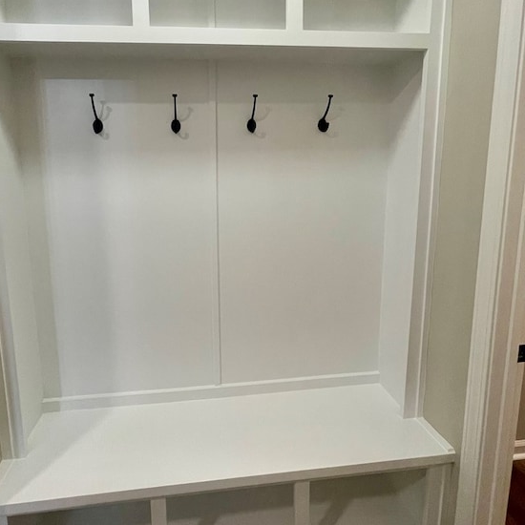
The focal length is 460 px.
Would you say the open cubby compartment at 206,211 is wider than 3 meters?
No.

